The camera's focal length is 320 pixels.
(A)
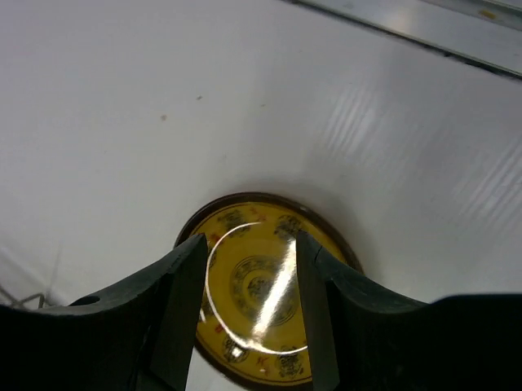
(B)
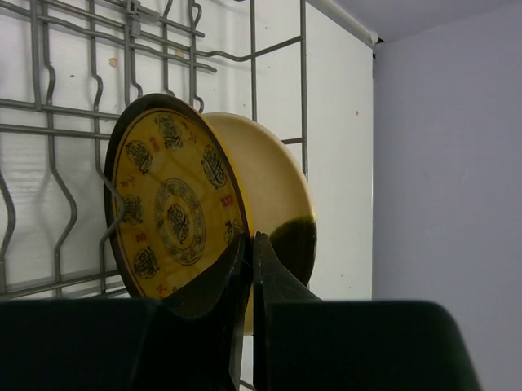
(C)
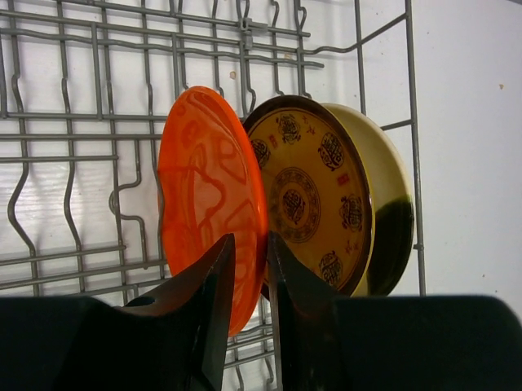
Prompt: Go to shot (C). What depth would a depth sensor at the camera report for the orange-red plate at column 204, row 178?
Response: about 184 millimetres

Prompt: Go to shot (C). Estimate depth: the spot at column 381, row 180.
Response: about 174 millimetres

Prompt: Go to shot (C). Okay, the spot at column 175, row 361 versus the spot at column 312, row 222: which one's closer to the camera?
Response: the spot at column 175, row 361

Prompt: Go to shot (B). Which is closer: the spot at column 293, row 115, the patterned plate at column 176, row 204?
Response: the patterned plate at column 176, row 204

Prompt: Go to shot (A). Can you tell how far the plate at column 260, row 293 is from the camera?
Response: about 232 millimetres

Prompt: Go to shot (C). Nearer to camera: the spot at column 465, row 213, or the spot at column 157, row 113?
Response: the spot at column 157, row 113

